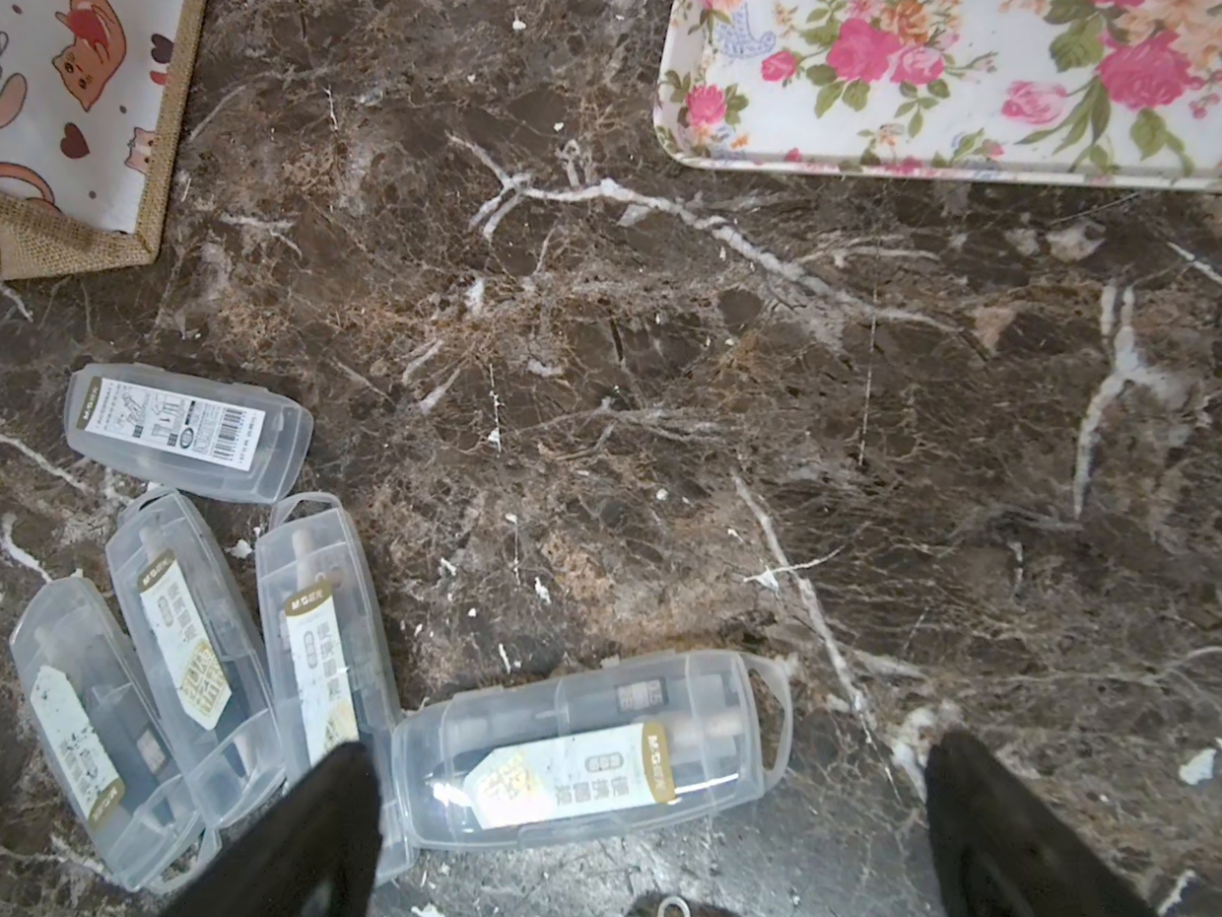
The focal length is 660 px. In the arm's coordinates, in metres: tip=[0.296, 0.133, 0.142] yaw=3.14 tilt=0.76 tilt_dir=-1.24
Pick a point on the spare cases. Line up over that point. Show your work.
Spare cases: pixel (588, 753)
Spot straight below the gripper: (770, 664)
Gap right in the picture ≈ -0.058 m
Gap up in the picture ≈ -0.026 m
Picture right, in the arm's axes = (cos(yaw), sin(yaw)) = (cos(3.14), sin(3.14)) = (-1.000, 0.002)
Picture up, in the arm's axes = (-sin(yaw), cos(yaw)) = (-0.002, -1.000)
Move = gap right * picture right + gap up * picture up = -0.058 * (-1.000, 0.002) + (-0.026) * (-0.002, -1.000) = (0.058, 0.026) m
Goal = tip + move = (0.296, 0.133) + (0.058, 0.026) = (0.354, 0.159) m
Length of the move = sqrt(0.058^2 + 0.026^2) = 0.064 m
Lined up before the move (within 0.02 m)? 0.064 >= 0.02, so no
